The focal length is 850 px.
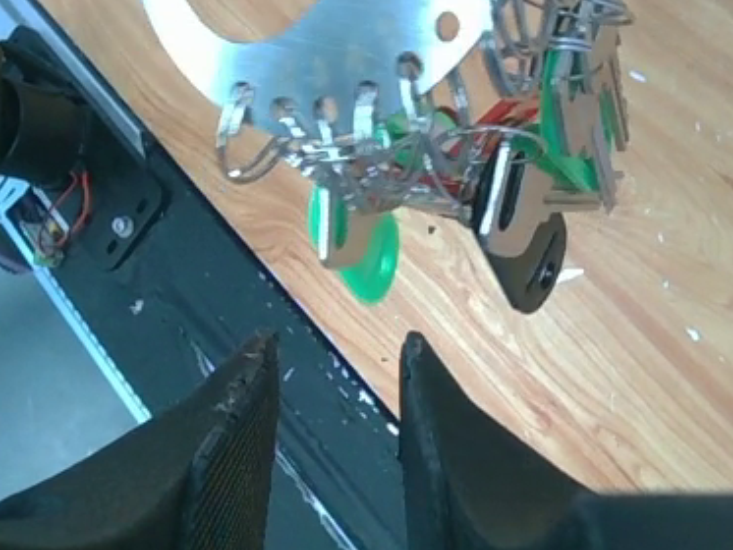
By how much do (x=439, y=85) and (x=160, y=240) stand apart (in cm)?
44.3

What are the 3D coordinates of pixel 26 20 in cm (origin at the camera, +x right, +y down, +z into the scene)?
(-25.0, -18.7, 61.3)

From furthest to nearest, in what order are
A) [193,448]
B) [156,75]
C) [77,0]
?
[77,0], [156,75], [193,448]

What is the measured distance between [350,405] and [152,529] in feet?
1.327

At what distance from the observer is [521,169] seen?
4.79 inches

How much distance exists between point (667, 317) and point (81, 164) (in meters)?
0.383

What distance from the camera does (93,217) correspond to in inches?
22.04

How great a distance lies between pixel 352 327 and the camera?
47.1 centimetres

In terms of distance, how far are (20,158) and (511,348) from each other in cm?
32.0

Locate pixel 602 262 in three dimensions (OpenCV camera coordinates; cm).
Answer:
(11.4, -0.6, 40.8)

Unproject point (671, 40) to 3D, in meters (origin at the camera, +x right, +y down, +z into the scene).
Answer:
(0.145, -0.112, 0.397)

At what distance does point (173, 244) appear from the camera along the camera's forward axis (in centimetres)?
53.1

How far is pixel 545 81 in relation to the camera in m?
0.114

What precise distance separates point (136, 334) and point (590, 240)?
11.38 inches

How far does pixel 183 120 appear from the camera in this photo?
53.6 centimetres

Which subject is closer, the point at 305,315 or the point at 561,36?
the point at 561,36

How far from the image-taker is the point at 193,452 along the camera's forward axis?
0.090 meters

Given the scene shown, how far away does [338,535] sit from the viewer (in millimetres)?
464

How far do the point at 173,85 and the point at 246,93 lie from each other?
1.431ft

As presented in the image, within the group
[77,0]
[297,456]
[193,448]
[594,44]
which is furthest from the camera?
[77,0]

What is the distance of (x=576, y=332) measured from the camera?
0.412 meters

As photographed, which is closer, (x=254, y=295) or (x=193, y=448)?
(x=193, y=448)

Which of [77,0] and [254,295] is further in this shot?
[77,0]
